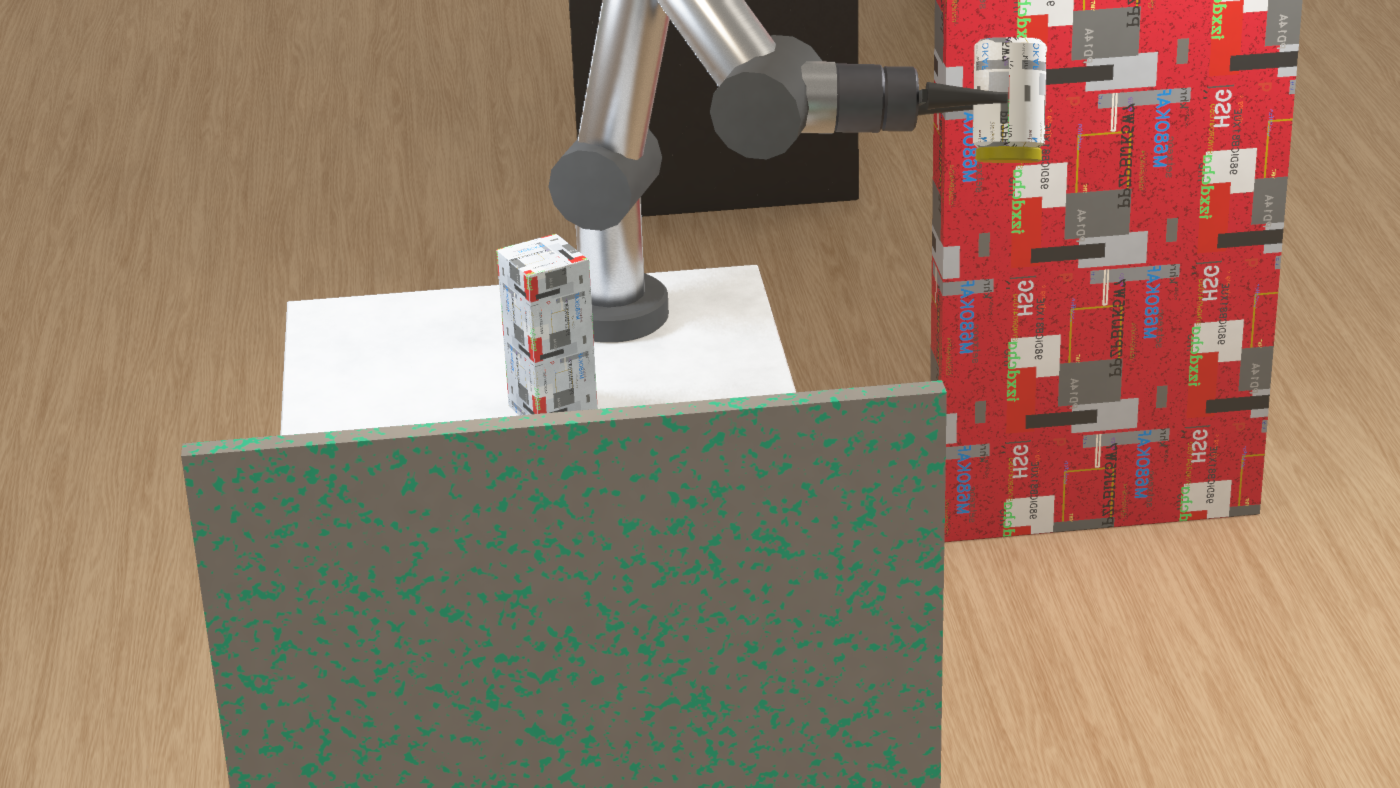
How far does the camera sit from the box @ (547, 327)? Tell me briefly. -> About 2.9 m.
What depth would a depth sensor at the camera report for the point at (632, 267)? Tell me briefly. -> About 3.1 m.
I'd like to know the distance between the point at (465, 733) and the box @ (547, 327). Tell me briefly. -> Roughly 0.8 m in a straight line.
